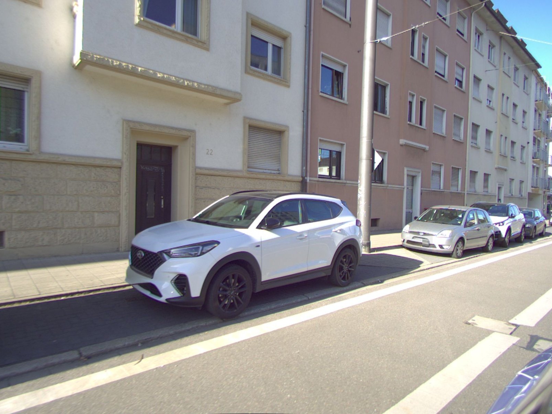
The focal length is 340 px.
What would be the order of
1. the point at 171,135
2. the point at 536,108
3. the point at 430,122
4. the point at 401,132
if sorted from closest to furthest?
the point at 171,135
the point at 401,132
the point at 430,122
the point at 536,108

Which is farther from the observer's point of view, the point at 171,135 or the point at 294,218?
the point at 171,135

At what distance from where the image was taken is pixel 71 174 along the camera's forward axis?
23.6ft

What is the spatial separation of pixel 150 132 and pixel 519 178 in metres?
33.4

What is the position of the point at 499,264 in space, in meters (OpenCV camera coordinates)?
(5.75, 1.43, 9.24)

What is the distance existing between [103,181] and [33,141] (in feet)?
5.12

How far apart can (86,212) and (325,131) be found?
8.78 metres

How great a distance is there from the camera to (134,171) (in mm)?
8270

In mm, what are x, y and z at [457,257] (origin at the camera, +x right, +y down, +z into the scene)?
(5192, 1382, 10227)

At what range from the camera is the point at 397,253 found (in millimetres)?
9960

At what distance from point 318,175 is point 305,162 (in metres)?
0.87

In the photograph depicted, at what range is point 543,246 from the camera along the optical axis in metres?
13.5

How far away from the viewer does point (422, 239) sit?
10.4 meters

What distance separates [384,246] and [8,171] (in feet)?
32.4

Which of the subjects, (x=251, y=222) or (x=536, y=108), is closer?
(x=251, y=222)

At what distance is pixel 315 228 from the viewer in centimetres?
570

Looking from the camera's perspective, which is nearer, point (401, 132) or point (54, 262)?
point (54, 262)

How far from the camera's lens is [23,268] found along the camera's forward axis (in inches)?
230

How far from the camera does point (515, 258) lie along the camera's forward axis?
10.2 m

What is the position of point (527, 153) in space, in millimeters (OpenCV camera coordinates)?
(23307, -4853, 33381)

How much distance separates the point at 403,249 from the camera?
34.5ft

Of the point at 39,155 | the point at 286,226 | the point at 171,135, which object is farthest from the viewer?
the point at 171,135

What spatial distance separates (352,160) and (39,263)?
11.4 meters
